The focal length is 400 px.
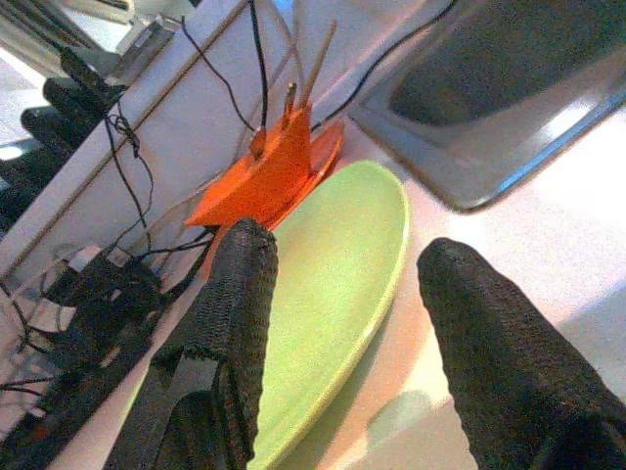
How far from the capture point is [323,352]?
0.619 ft

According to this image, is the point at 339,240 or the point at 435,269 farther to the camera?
the point at 339,240

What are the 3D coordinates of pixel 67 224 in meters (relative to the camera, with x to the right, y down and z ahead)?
(-0.425, -0.023, 0.671)

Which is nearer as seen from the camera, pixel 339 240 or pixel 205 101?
pixel 339 240

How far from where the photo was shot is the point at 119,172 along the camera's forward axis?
0.628 meters

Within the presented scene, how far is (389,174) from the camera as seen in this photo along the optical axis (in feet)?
0.744

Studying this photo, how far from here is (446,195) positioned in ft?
0.650

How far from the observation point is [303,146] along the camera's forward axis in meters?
0.404

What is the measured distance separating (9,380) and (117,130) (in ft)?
1.385

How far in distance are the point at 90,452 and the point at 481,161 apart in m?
0.395

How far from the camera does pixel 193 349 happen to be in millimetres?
64

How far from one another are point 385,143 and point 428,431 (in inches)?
10.14

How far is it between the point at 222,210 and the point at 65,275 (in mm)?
386

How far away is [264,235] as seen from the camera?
0.099 metres

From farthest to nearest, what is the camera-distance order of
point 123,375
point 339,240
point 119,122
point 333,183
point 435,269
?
point 119,122 > point 123,375 > point 333,183 > point 339,240 > point 435,269

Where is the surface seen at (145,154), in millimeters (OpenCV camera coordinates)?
(-269, -132, 621)

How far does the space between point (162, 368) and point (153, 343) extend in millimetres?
445

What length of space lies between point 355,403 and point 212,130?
534 millimetres

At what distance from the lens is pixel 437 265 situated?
3.62 inches

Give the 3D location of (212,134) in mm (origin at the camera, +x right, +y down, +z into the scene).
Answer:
(-159, -159, 607)

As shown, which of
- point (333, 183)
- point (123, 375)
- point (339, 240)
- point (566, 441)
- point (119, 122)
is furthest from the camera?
point (119, 122)

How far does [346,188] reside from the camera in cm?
28.1

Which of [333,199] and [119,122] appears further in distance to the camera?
[119,122]
